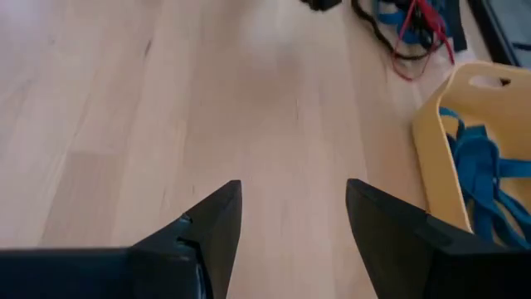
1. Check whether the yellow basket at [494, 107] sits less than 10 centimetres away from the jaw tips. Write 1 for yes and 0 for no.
0
